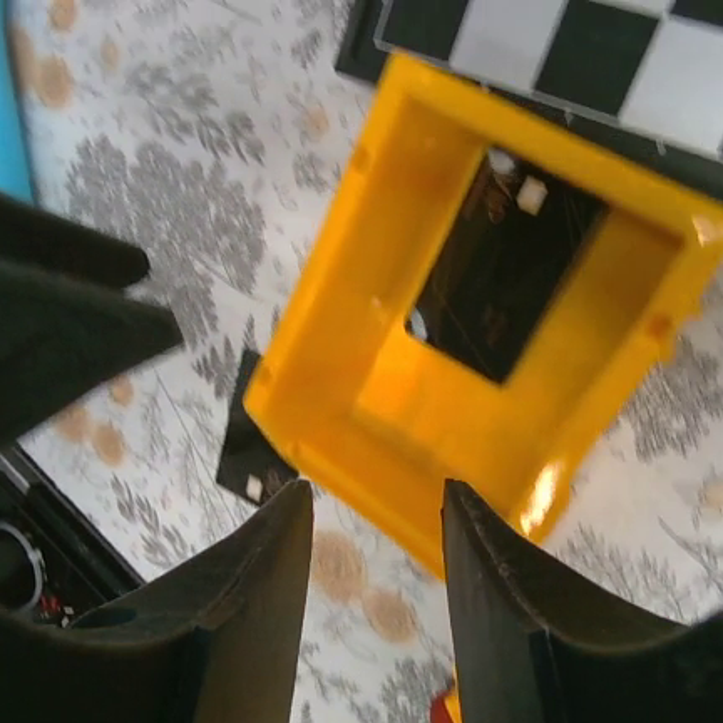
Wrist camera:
Operator: How far forward is the yellow bin at pixel (375, 414), measured from the fingertips along where the gripper points? I need it in cm.
Robot: 12.5 centimeters.
Operator: Estimate how far the yellow bin at pixel (375, 414) sits to the left or right of the gripper tips. I need it in cm.
Robot: Left 0.2 centimeters.
